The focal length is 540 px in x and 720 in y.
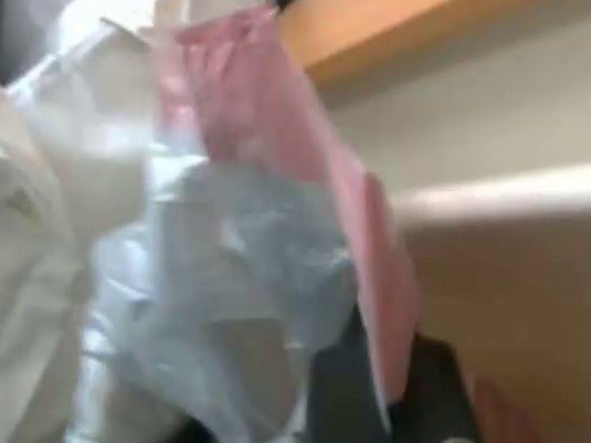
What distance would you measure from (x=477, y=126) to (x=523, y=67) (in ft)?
0.131

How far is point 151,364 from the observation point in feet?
0.549

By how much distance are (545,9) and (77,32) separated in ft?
1.564

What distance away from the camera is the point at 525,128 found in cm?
30.4

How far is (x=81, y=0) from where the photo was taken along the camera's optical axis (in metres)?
0.604

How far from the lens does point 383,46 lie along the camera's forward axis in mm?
309

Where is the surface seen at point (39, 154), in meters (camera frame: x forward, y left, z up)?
(0.402, 0.183, 0.036)

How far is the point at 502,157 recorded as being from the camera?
0.320 m

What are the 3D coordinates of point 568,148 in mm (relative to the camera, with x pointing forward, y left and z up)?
(294, -154, 31)

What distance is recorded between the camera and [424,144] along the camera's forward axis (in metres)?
0.348

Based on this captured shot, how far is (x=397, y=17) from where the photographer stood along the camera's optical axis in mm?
309

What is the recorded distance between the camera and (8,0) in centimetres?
63.2

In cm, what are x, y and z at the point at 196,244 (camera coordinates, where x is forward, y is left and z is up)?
(13.9, 2.5, -0.5)

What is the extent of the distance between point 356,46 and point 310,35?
113mm

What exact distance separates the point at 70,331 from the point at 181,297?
0.324 meters

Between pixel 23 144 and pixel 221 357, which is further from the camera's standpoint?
pixel 23 144

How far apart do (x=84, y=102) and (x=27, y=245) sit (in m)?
0.159

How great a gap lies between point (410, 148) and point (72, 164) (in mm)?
313

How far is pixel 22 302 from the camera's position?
1.339 feet
